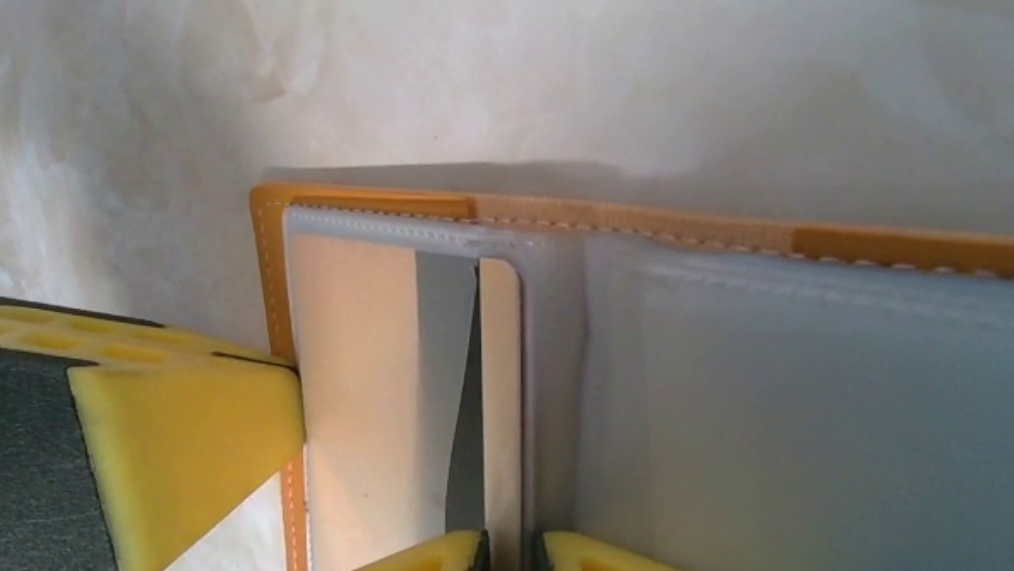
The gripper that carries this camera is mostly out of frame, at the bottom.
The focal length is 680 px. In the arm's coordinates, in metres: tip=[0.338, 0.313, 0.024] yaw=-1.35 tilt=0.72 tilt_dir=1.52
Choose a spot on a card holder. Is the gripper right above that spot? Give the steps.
Card holder: at (696, 227)
Going straight down, the gripper lands at: (513, 564)
Offset right in the picture ≈ 0.019 m
Offset up in the picture ≈ 0.047 m
Picture right, in the arm's axes = (cos(yaw), sin(yaw)) = (cos(-1.35), sin(-1.35)) = (0.219, -0.976)
Picture up, in the arm's axes = (-sin(yaw), cos(yaw)) = (0.976, 0.219)
Move = offset right · picture right + offset up · picture up = 0.019 · (0.219, -0.976) + 0.047 · (0.976, 0.219) = (0.050, -0.008) m
Goal = tip + move = (0.338, 0.313) + (0.050, -0.008) = (0.388, 0.305) m
Distance to move = √(0.050² + (-0.008)²) = 0.051 m
Lined up (within 0.02 m)? 0.051 ≥ 0.02, so no
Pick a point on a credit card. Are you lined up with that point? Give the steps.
Credit card: at (374, 388)
Going straight down, the gripper lands at: (513, 564)
Offset right in the picture ≈ -0.032 m
Offset up in the picture ≈ 0.017 m
Picture right, in the arm's axes = (cos(yaw), sin(yaw)) = (cos(-1.35), sin(-1.35)) = (0.219, -0.976)
Picture up, in the arm's axes = (-sin(yaw), cos(yaw)) = (0.976, 0.219)
Move = offset right · picture right + offset up · picture up = -0.032 · (0.219, -0.976) + 0.017 · (0.976, 0.219) = (0.010, 0.035) m
Goal = tip + move = (0.338, 0.313) + (0.010, 0.035) = (0.348, 0.348) m
Distance to move = √(0.010² + 0.035²) = 0.036 m
Lined up (within 0.02 m)? 0.036 ≥ 0.02, so no
